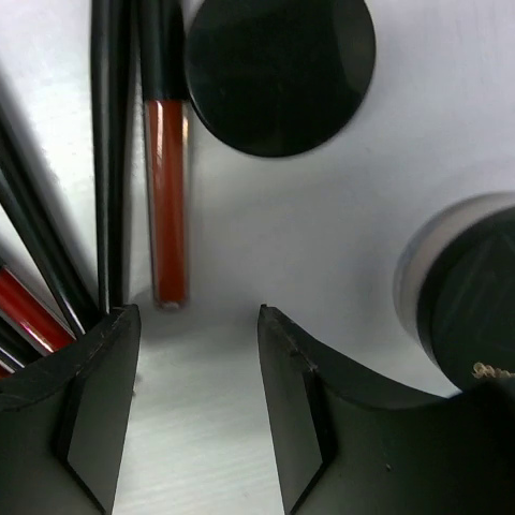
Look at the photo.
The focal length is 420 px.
the red tube @ [168, 194] vs the round black compact @ [281, 70] nearest fingers - the red tube
range to the dark-topped jar @ [480, 290] from gripper tips - 9 centimeters
